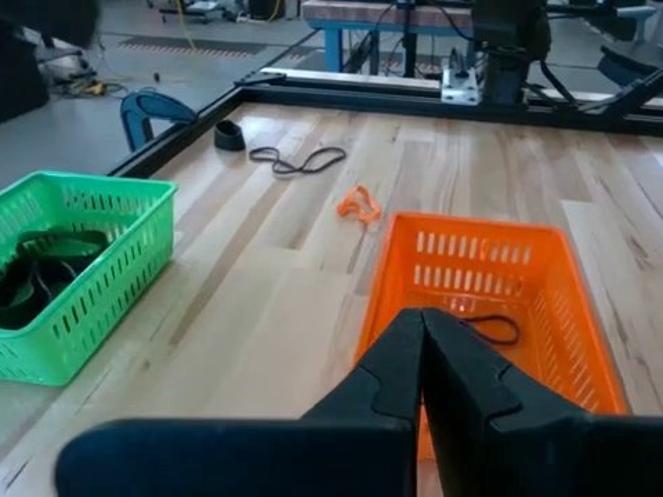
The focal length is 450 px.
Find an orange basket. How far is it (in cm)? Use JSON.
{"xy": [491, 297], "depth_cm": 30.9}
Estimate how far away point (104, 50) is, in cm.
417.8
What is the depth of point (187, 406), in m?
0.237
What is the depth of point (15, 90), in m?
2.917
